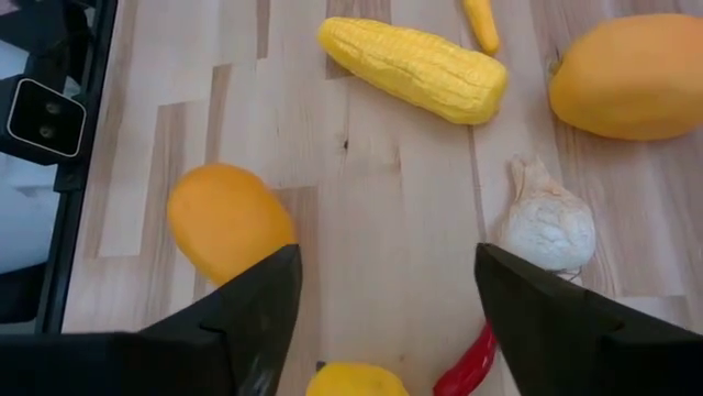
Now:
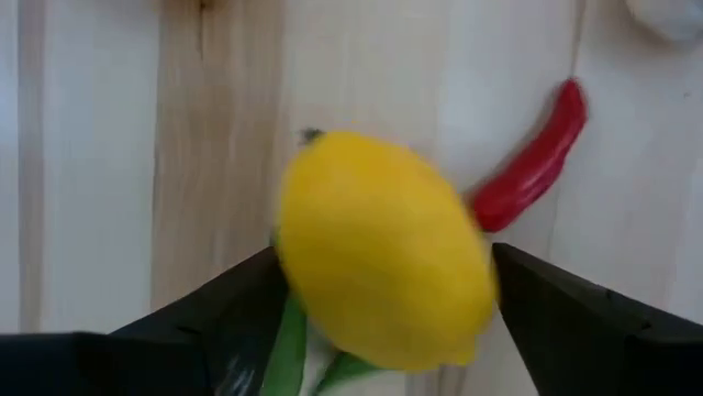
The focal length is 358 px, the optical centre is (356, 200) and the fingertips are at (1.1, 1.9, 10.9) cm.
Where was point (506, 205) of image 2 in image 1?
[456, 391]
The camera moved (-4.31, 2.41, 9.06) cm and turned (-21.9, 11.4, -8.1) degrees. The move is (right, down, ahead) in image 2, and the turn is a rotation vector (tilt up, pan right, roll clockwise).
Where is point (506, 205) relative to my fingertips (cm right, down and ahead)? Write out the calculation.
Match in image 1: (456, 391)
Lens distortion: small
Without the rotation = (456, 391) rotated by (21.9, -11.4, 8.1) degrees = (360, 242)
Disparity in x = 360 - 506 = -146 px
Pixels from centre = 360 - 356 = 4 px
Depth = (focal length × move right - pixels from centre × move ahead) / disparity = (358 × (-4.31) - 4 × 9.06) / (-146) = (-1542.98 - 36.24) / (-146) = -1579.22 / (-146) = 10.8 cm
Right of the camera = (x - centre x) × depth / focal length = (506 - 356) × 10.8 / 358 = 4.5 cm
Down from the camera = (y - centre y) × depth / focal length = (205 - 200) × 10.8 / 358 = 0.2 cm
From the fingertips = (right, down, depth) - fingertips = (4.5, 0.2, 10.8) - (1.1, 1.9, 10.9) = (3.4, -1.7, -0.1) cm
Would the fingertips close on that exact spot? maybe
